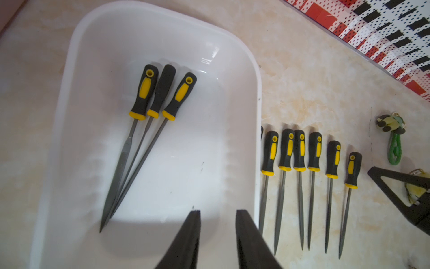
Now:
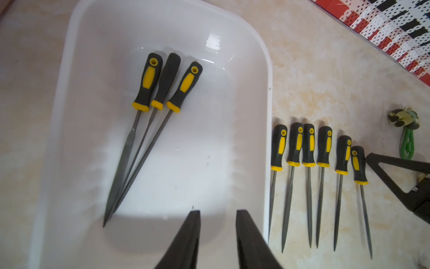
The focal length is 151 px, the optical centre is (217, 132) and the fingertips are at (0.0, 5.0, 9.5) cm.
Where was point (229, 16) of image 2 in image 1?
[220, 32]
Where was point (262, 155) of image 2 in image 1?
[252, 162]
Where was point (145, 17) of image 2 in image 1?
[141, 32]
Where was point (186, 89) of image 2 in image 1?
[180, 99]
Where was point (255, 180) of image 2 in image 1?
[246, 185]
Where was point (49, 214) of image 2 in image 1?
[49, 220]
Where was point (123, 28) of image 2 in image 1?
[121, 42]
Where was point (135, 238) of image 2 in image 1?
[132, 243]
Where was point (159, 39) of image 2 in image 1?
[154, 51]
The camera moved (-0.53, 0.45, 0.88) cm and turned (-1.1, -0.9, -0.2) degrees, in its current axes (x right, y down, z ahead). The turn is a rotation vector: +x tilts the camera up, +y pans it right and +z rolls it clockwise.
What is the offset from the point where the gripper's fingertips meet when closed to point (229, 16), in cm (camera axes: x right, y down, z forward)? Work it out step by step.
Same point in image 1: (220, 32)
Lens distortion: small
With the camera's turn undone = (220, 32) rotated by (1.1, 0.9, 0.2) degrees = (223, 28)
Disparity in y = 28 − 16 = 12 px
Pixels from centre = 28 − 132 = -104 px
Depth = (focal length × move down − pixels from centre × move ahead) ÷ disparity = (151 × 0.45 − (-104) × 0.88) ÷ 12 = (67.95 − (-91.52)) ÷ 12 = 159.47 ÷ 12 = 13.3 cm
Right of the camera ≈ 1.1 cm
Down from the camera ≈ -9.6 cm
From the fingertips = (right, down, depth) − fingertips = (1.1, -9.6, 13.3) − (0.0, 5.0, 9.5) = (1.1, -14.6, 3.8) cm
Is that point where the fingertips would close? no
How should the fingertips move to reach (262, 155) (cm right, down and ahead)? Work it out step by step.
Same point in image 1: (252, 162)
Lens distortion: small
With the camera's turn undone = (252, 162) rotated by (1.1, 0.9, 0.2) degrees = (254, 159)
Disparity in x = 254 − 262 = -8 px, too small to triangulate
Estimated depth ≈ 14.8 cm
Right of the camera ≈ 4.4 cm
Down from the camera ≈ 2.1 cm
From the fingertips = (right, down, depth) − fingertips = (4.4, 2.1, 14.8) − (0.0, 5.0, 9.5) = (4.4, -2.9, 5.3) cm
Is that point where the fingertips would close? no
